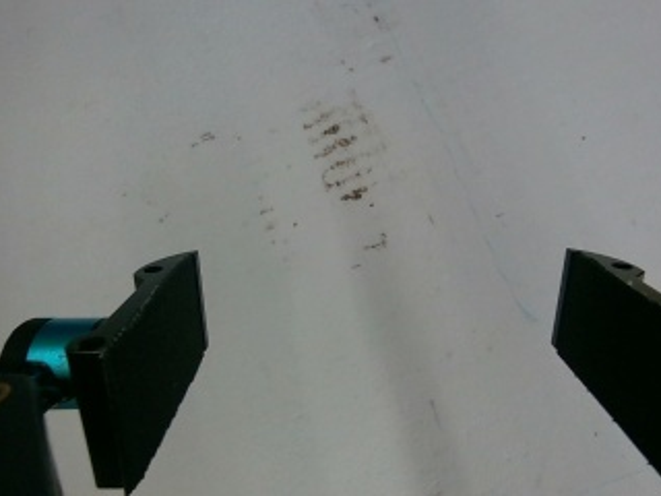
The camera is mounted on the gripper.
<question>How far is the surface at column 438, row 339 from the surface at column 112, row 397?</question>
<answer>8.2 in</answer>
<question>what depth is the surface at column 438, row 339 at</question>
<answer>9.8 in</answer>
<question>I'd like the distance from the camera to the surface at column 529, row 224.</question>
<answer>10.2 in</answer>
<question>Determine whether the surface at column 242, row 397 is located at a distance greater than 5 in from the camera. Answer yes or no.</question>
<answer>yes</answer>
